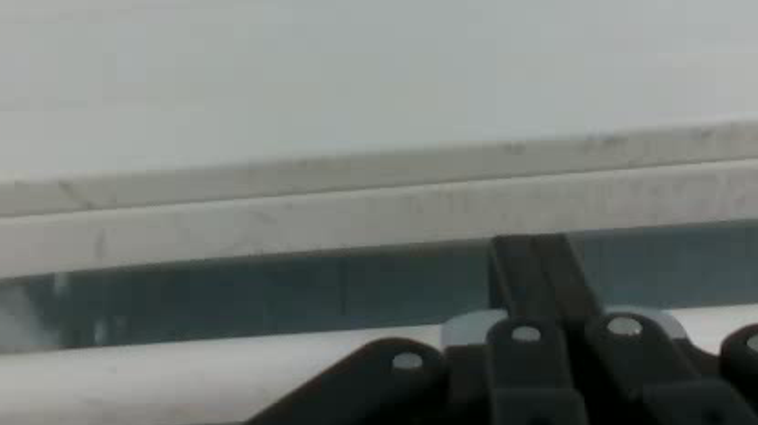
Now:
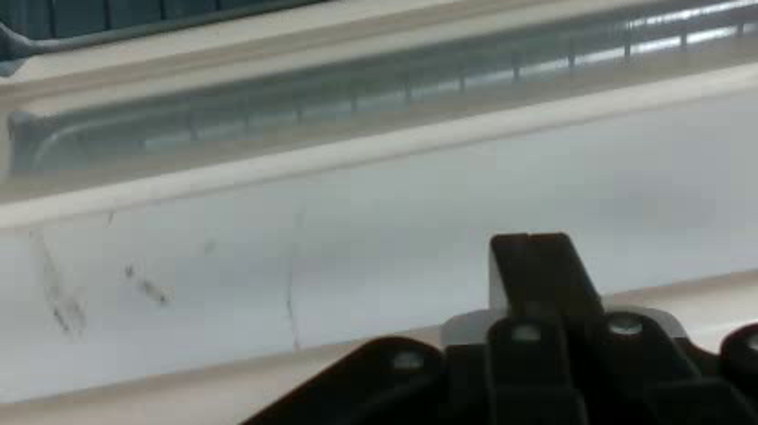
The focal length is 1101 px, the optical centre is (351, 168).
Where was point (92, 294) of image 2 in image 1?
out of view
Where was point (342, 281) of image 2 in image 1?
out of view
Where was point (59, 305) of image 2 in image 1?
out of view
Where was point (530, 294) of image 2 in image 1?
on the gripper
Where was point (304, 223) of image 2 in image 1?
out of view
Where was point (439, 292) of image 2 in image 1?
out of view
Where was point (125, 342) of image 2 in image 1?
out of view
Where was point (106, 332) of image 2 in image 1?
out of view
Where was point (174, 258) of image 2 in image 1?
out of view
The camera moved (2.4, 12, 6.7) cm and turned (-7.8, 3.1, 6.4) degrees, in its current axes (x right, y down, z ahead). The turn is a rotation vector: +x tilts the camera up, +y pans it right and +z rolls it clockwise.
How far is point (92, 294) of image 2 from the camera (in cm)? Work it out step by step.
In image 1: out of view, so can't triangulate
Depth by eye ≈ 48.4 cm
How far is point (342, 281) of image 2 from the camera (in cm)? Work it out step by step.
In image 1: out of view, so can't triangulate
Depth by eye ≈ 47.0 cm
